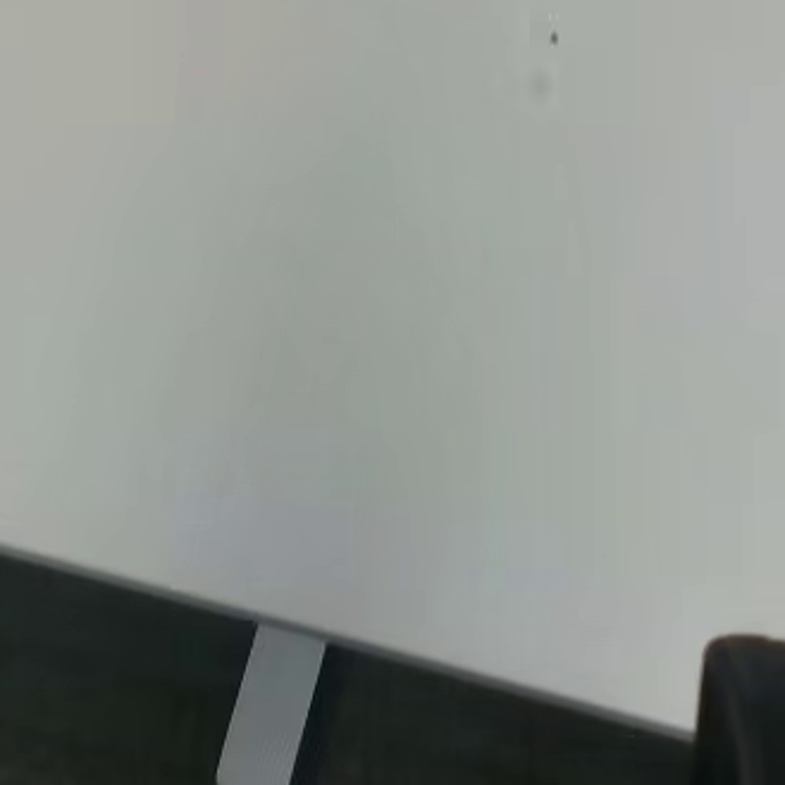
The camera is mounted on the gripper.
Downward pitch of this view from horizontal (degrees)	71
